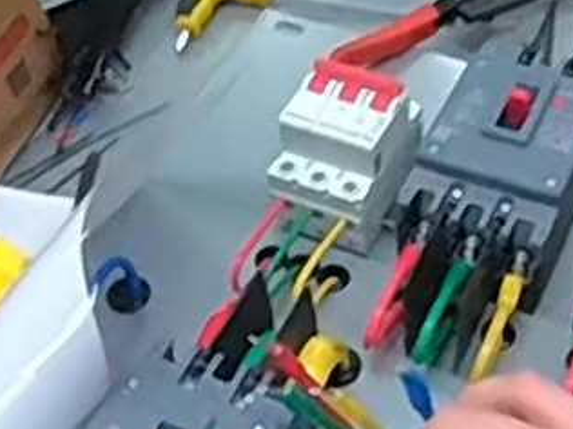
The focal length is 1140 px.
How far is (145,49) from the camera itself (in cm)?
76.9

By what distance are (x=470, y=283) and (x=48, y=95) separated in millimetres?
309

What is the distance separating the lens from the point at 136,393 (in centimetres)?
47.5

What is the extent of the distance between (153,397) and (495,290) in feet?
0.59

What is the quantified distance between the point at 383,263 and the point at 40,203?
0.695ft

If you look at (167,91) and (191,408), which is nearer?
(191,408)

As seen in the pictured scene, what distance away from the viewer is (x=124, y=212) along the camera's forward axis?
62.7 cm

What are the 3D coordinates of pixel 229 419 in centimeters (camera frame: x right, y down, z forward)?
(-2.3, 8.3, 46.1)

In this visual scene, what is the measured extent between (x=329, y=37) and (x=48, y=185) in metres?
0.20

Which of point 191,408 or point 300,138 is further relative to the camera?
point 300,138

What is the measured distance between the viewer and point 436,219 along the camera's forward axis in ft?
1.79

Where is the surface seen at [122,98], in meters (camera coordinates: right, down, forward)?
(-0.104, -0.074, 0.733)

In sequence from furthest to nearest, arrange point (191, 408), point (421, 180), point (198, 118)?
point (198, 118) > point (421, 180) > point (191, 408)

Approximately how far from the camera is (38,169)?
70.4 centimetres

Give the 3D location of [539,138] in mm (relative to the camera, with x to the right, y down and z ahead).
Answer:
(123, -37, 548)

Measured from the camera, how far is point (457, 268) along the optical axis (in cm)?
54.9

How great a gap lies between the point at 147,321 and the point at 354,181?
132 mm

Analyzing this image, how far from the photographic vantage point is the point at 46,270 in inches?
23.27

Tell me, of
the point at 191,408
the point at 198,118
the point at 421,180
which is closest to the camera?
the point at 191,408

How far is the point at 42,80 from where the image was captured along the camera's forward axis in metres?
0.71

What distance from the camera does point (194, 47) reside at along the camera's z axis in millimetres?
764

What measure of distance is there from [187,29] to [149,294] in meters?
0.23
